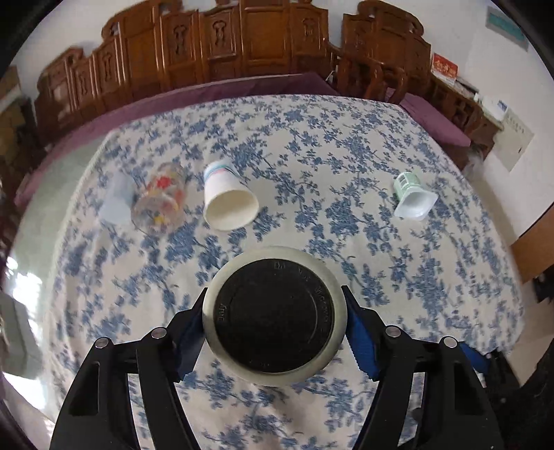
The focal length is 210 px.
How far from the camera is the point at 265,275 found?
97 millimetres

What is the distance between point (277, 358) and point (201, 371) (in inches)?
6.85

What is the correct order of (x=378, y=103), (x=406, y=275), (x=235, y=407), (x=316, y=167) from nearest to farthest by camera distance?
(x=235, y=407), (x=406, y=275), (x=316, y=167), (x=378, y=103)

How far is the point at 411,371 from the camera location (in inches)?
1.92

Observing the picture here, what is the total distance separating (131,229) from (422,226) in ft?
1.60

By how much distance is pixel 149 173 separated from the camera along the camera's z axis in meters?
0.35

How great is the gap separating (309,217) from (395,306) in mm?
176

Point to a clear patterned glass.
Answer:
(161, 199)

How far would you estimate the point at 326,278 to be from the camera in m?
0.10

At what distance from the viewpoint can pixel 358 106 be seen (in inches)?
20.76

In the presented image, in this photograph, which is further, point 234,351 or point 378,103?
point 378,103

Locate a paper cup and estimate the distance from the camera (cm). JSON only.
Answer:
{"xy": [227, 199], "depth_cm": 25.4}

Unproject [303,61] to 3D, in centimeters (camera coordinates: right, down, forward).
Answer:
(15.1, -97.7, 89.7)

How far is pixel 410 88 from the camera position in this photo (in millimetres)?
985

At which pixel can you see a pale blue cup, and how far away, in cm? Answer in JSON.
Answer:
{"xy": [118, 199], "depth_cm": 26.8}

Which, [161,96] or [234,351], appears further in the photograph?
[161,96]

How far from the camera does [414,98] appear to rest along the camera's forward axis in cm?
92.9

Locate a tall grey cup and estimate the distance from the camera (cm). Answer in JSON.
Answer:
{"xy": [275, 315], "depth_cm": 8.9}

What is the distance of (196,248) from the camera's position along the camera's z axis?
0.900 ft

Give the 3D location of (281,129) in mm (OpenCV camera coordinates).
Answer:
(10, -230, 426)

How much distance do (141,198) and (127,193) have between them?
0.08m

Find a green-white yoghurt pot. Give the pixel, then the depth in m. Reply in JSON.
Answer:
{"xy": [414, 196], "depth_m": 0.279}
